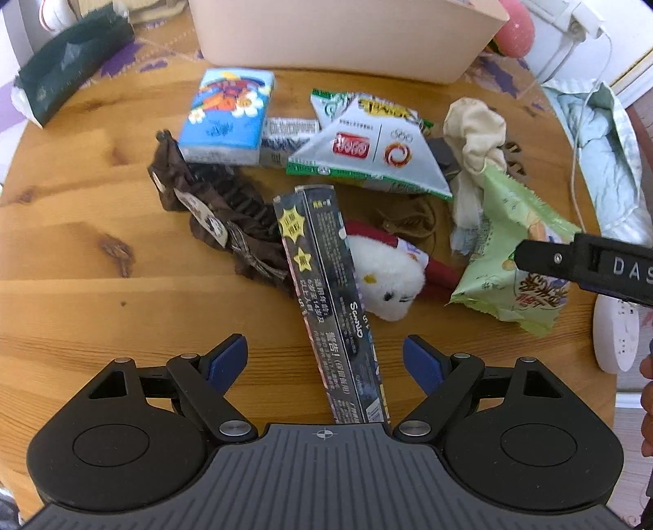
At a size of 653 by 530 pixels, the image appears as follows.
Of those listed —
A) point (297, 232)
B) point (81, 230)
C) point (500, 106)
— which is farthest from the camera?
point (500, 106)

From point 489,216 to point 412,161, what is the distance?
0.08 metres

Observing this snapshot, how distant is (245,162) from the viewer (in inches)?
6.65

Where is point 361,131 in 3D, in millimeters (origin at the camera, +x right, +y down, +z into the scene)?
(23, -86, 179)

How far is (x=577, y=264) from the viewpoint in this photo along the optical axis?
0.13 m

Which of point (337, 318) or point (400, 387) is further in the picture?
point (400, 387)

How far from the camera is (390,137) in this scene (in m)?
0.18

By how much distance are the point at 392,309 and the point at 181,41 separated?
357 millimetres

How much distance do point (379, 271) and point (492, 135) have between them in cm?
16.1

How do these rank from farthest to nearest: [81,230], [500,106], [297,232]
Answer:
[500,106] > [81,230] > [297,232]

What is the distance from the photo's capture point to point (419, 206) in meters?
0.23

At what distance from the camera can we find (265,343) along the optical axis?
8.16 inches

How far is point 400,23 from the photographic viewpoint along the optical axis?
175mm

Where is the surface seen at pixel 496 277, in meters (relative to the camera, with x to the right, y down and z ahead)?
(0.118, 0.008, 0.184)

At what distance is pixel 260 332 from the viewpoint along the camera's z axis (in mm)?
209

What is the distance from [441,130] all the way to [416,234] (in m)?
0.12

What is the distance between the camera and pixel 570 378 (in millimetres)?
227

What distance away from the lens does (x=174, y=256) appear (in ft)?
0.69

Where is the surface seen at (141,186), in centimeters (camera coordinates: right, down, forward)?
(-15.4, -6.7, 21.5)

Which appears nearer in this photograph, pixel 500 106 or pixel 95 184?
pixel 95 184

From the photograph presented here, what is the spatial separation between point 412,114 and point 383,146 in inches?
1.51

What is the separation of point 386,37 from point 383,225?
6.33 inches
